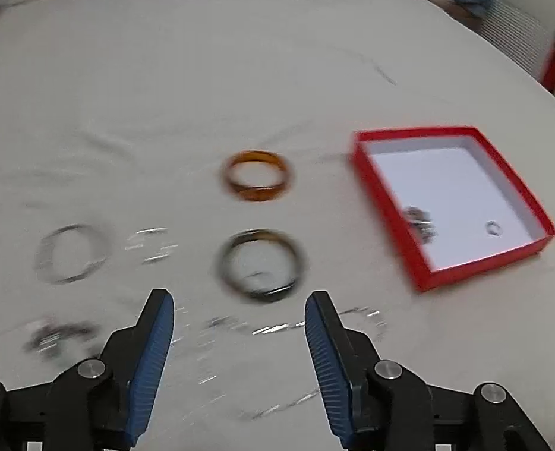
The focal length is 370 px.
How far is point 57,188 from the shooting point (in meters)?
0.380

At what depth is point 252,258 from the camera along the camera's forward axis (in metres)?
0.347

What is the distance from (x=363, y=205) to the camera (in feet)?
1.330

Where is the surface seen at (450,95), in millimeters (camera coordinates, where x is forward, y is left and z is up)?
(617, -339, 242)

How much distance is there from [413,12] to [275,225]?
104.1 cm

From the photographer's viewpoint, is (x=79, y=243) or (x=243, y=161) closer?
(x=79, y=243)

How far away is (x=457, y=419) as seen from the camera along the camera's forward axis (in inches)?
2.73

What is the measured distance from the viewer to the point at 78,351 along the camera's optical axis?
265 millimetres

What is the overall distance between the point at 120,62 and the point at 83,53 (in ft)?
0.399

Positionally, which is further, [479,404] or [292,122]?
[292,122]

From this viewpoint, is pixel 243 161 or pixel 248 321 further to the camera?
pixel 243 161

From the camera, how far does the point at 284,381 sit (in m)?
0.274

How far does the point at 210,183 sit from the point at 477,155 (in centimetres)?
37.7

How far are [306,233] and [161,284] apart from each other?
0.152m

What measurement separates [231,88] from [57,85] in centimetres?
32.3

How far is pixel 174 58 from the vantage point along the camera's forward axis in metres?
0.609

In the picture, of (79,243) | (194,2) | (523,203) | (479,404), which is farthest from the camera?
(194,2)

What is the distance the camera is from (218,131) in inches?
18.53

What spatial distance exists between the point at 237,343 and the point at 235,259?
0.084 meters

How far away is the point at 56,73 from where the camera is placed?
0.564m

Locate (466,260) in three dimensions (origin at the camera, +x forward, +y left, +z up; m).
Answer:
(0.366, -0.210, -0.040)

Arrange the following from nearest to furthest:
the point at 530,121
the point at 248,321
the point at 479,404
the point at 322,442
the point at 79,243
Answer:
the point at 479,404
the point at 322,442
the point at 248,321
the point at 79,243
the point at 530,121

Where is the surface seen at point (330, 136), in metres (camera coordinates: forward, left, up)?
(0.484, -0.073, 0.119)
